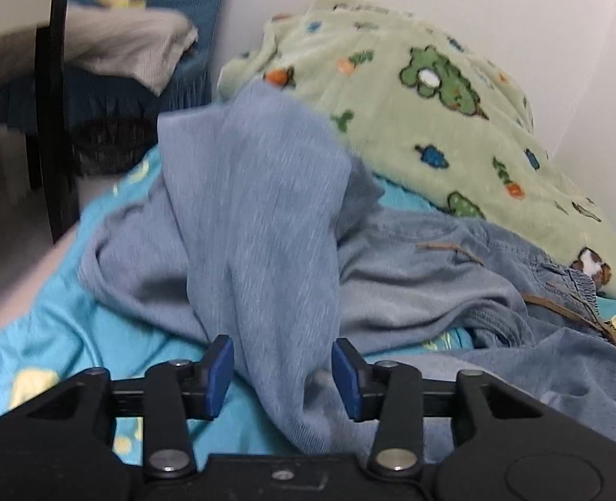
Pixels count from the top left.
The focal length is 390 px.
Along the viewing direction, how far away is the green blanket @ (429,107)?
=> 0.623 m
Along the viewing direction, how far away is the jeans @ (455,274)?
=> 0.393 m
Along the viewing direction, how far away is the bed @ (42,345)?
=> 0.223 m
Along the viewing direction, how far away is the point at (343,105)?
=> 0.609 m
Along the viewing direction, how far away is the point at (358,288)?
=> 0.367 m
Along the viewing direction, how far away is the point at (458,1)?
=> 0.940 m
